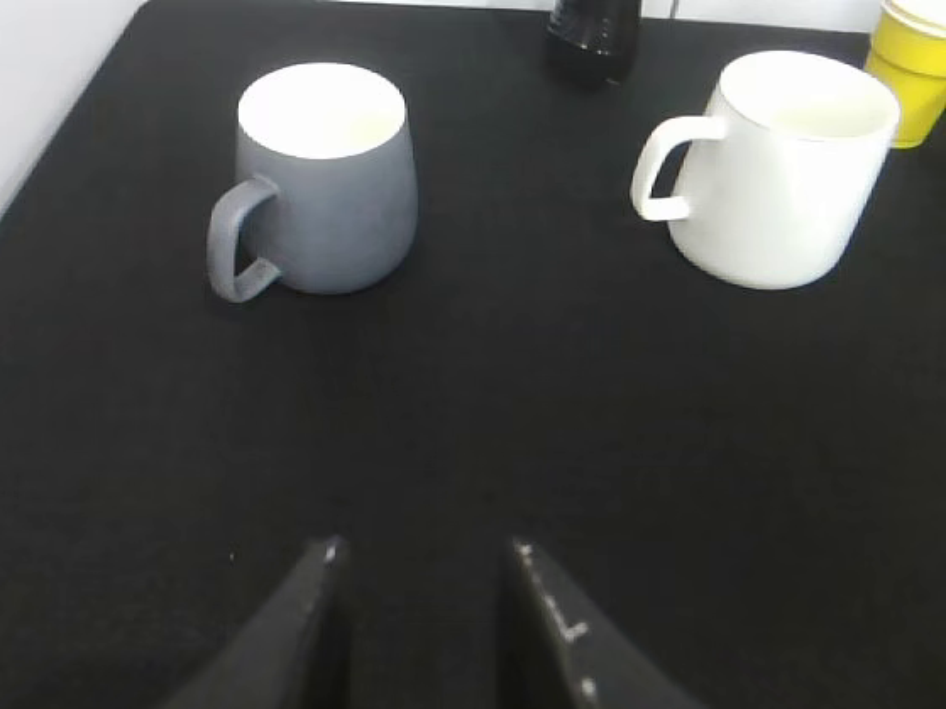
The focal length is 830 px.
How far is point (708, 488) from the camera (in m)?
0.331
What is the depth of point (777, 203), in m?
0.391
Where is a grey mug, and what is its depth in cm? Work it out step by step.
Position in the image: (317, 185)
Edge pixels: (312, 63), (312, 293)
Size in pixels = 293 - 63 = 230 px
True size ~ 10.3 cm
Distance = focal length * true size / size in pixels = 830 * 10.3 / 230 = 37.2 cm
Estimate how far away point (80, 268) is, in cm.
41.2
